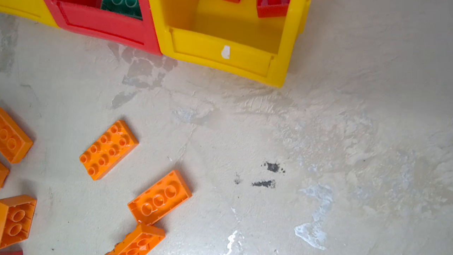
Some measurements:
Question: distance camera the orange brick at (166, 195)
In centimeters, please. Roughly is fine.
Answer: Roughly 25 centimeters.

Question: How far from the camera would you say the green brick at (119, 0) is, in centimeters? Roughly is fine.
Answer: Roughly 25 centimeters.

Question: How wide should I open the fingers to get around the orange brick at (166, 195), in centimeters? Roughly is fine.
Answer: Roughly 3 centimeters.

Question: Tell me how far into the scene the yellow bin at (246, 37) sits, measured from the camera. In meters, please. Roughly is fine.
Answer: Roughly 0.24 meters.

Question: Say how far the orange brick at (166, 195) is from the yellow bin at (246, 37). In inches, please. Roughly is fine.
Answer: Roughly 7 inches.

